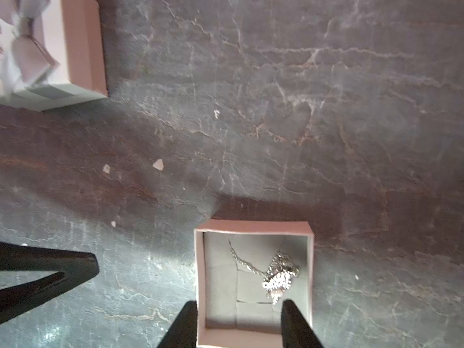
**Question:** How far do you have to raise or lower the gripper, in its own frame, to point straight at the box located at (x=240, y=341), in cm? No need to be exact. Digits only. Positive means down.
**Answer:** 6

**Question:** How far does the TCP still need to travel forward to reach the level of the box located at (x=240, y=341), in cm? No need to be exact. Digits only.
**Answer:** 3

